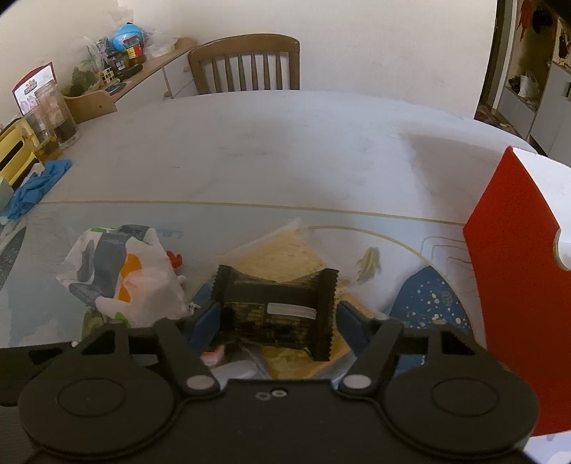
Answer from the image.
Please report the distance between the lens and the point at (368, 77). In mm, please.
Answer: 887 mm
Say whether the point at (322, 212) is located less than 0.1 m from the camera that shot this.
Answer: no
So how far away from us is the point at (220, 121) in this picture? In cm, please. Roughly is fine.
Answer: 37 cm
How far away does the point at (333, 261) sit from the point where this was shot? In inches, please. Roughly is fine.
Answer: 8 in
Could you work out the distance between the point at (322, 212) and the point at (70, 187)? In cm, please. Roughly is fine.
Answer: 40 cm
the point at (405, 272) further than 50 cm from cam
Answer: no
